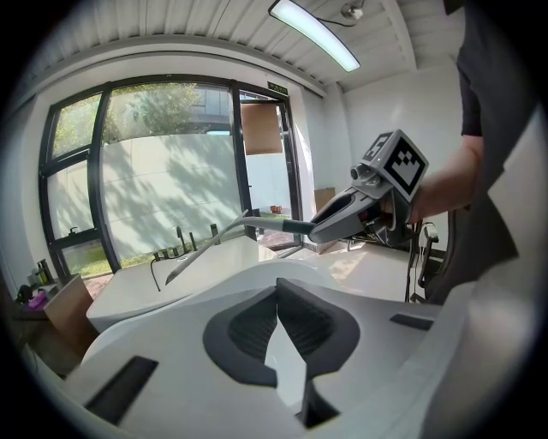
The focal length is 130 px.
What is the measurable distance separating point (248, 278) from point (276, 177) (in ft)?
5.142

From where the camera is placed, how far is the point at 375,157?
0.430 feet

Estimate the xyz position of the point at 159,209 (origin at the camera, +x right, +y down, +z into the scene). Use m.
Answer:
(-1.148, -0.098, 1.027)

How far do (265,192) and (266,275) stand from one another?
136.4cm

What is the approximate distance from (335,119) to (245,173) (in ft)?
5.750

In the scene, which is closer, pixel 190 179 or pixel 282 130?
pixel 190 179

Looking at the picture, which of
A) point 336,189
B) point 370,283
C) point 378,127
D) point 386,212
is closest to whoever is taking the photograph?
point 386,212

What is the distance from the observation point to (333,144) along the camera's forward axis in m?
1.890

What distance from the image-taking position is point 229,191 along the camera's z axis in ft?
4.762

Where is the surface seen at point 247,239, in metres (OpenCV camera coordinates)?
(-0.320, 0.226, 1.418)

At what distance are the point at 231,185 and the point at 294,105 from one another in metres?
1.615

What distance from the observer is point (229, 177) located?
142.3 cm

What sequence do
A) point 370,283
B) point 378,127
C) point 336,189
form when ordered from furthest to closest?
point 336,189
point 378,127
point 370,283

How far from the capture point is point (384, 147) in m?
0.117

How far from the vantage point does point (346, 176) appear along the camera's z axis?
6.315ft

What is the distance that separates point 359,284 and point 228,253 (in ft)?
4.404

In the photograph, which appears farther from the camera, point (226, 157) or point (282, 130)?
point (282, 130)

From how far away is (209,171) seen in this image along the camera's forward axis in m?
1.281

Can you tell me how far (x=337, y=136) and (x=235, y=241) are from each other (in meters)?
2.216

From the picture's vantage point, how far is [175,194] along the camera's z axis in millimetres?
1104

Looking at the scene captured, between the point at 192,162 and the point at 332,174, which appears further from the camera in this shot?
the point at 332,174

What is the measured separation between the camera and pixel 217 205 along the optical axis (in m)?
1.381

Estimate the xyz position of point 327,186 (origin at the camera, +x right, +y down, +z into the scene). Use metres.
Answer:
(0.842, -0.537, 1.979)
